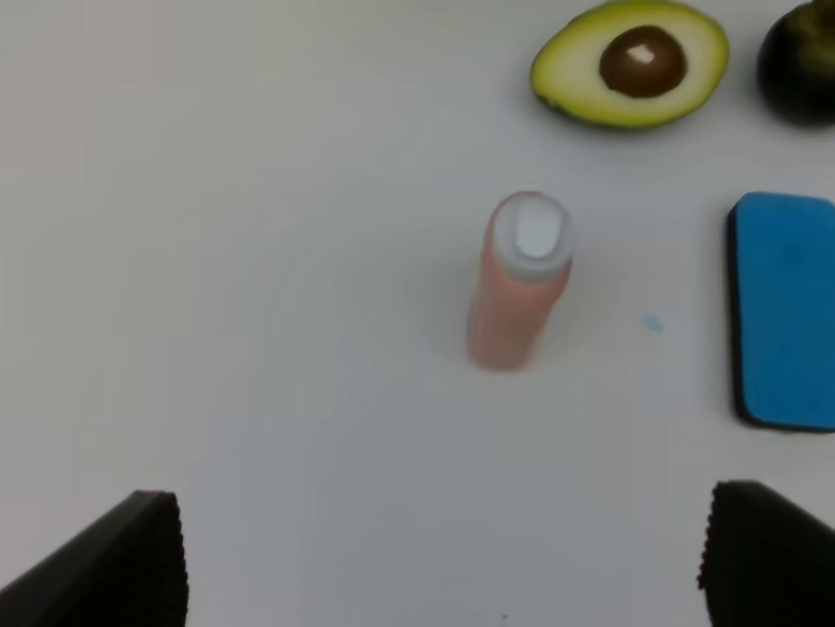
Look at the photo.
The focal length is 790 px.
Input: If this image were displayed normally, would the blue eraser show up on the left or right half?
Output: right
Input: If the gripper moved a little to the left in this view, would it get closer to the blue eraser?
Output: no
